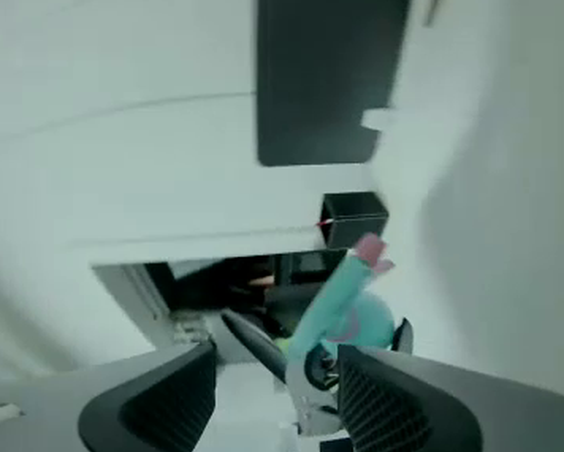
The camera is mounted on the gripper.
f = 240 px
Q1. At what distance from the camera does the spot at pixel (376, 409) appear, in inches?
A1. 3.0 inches

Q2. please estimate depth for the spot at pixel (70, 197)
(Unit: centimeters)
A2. 65.7 centimeters

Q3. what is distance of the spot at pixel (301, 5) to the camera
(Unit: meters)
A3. 0.258 meters

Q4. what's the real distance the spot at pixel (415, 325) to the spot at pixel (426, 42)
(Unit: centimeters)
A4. 45.1 centimeters

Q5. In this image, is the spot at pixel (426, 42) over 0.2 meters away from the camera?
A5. Yep

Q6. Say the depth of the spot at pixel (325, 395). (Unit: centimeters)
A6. 19.9 centimeters

